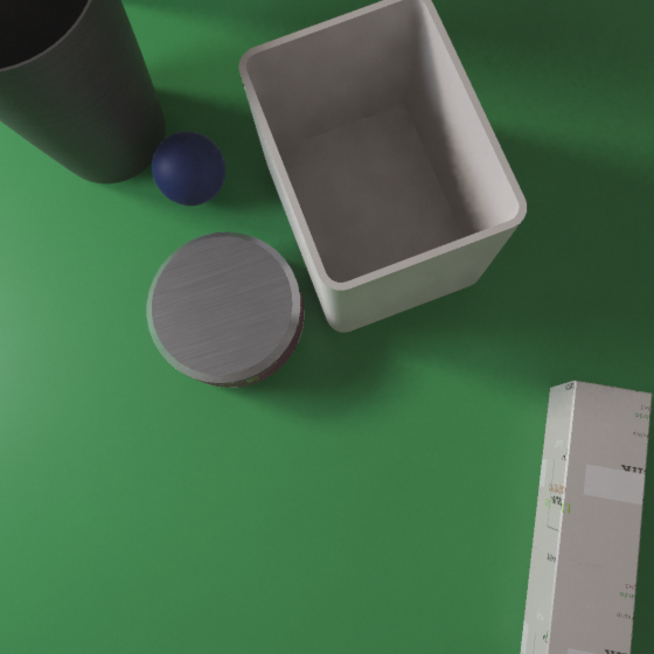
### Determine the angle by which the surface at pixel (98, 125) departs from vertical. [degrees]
5 deg

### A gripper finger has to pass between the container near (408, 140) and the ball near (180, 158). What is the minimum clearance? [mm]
24 millimeters

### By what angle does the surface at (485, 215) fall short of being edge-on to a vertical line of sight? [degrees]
0 deg

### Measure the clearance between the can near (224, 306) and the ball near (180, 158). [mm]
25 millimeters

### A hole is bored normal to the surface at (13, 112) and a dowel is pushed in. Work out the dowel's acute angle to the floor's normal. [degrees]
86 deg

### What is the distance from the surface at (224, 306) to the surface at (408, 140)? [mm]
156 millimeters

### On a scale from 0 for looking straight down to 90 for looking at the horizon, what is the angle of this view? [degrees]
11 deg

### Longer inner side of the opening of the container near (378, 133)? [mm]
119 millimeters

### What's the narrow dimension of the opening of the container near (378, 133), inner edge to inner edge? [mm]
90 millimeters

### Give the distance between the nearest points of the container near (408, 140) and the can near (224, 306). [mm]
9 millimeters

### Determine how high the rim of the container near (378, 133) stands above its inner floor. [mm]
97 millimeters

